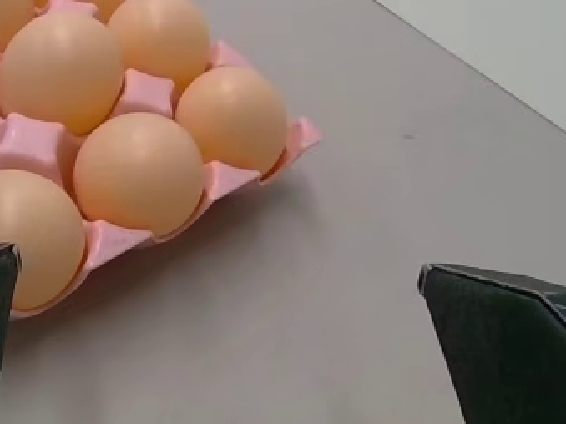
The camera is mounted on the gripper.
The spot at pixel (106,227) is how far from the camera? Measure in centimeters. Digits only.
18.2
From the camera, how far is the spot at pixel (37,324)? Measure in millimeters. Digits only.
186
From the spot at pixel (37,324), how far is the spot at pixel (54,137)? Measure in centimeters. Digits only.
5.8
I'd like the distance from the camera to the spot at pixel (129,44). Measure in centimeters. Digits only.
22.7
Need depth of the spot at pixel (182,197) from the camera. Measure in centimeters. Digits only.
19.5
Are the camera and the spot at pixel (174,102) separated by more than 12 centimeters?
Yep.
